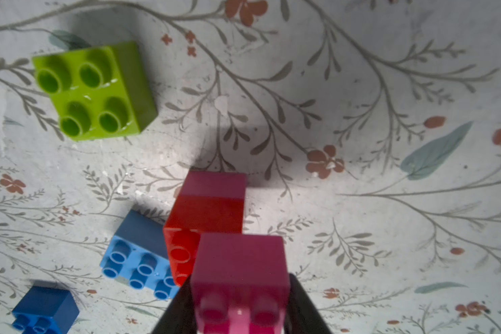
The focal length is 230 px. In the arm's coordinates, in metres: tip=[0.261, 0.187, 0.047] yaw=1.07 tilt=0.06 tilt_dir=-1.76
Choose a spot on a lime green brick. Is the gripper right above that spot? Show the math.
Lime green brick: pixel (95, 92)
Spot straight below the gripper: (245, 285)
Offset right in the image ≈ -0.059 m
Offset up in the image ≈ 0.069 m
Image right, in the arm's axes = (cos(yaw), sin(yaw)) = (cos(1.07), sin(1.07)) = (0.480, 0.877)
Image up, in the arm's axes = (-sin(yaw), cos(yaw)) = (-0.877, 0.480)
Move = offset right * image right + offset up * image up = -0.059 * (0.480, 0.877) + 0.069 * (-0.877, 0.480) = (-0.089, -0.019) m
Goal = tip + move = (0.261, 0.187) + (-0.089, -0.019) = (0.172, 0.168) m
Length of the move = sqrt((-0.089)^2 + (-0.019)^2) = 0.091 m
Lined up (within 0.02 m)? 0.091 >= 0.02, so no
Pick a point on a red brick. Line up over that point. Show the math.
Red brick: pixel (207, 217)
Spot straight below the gripper: (245, 285)
Offset right in the image ≈ -0.018 m
Offset up in the image ≈ 0.021 m
Image right, in the arm's axes = (cos(yaw), sin(yaw)) = (cos(1.07), sin(1.07)) = (0.480, 0.877)
Image up, in the arm's axes = (-sin(yaw), cos(yaw)) = (-0.877, 0.480)
Move = offset right * image right + offset up * image up = -0.018 * (0.480, 0.877) + 0.021 * (-0.877, 0.480) = (-0.027, -0.006) m
Goal = tip + move = (0.261, 0.187) + (-0.027, -0.006) = (0.234, 0.181) m
Length of the move = sqrt((-0.027)^2 + (-0.006)^2) = 0.028 m
Lined up before the move (within 0.02 m)? 0.028 >= 0.02, so no
